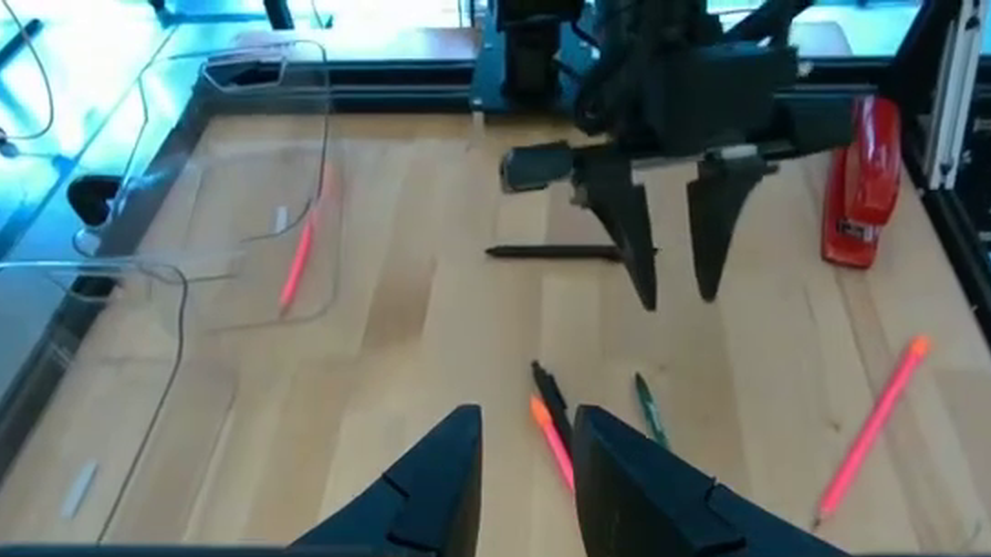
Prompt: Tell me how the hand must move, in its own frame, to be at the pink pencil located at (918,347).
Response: right: 31.4 cm, down: 10.0 cm, forward: 30.5 cm

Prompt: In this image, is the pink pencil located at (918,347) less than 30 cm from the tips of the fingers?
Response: no

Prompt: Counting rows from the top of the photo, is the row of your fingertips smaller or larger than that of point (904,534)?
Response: smaller

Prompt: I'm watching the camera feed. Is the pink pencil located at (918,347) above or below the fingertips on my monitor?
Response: above

